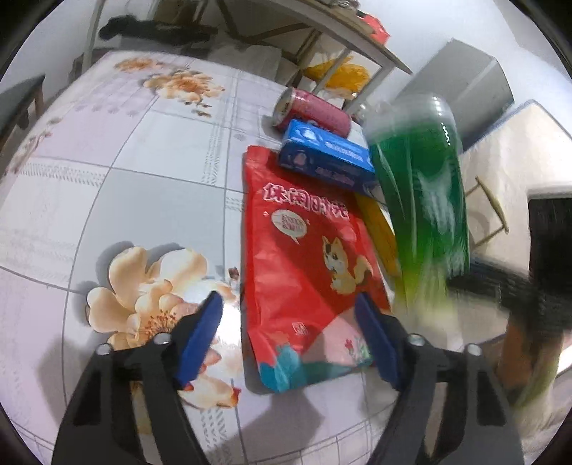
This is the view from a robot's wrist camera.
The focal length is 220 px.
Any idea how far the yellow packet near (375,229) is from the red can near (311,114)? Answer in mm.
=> 150 mm
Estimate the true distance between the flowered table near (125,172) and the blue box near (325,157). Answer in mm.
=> 169 mm
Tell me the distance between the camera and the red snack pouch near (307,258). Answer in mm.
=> 168 mm
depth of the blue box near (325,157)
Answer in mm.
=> 187 mm
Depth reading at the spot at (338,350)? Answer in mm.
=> 134 mm
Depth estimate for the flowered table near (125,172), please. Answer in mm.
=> 126 mm
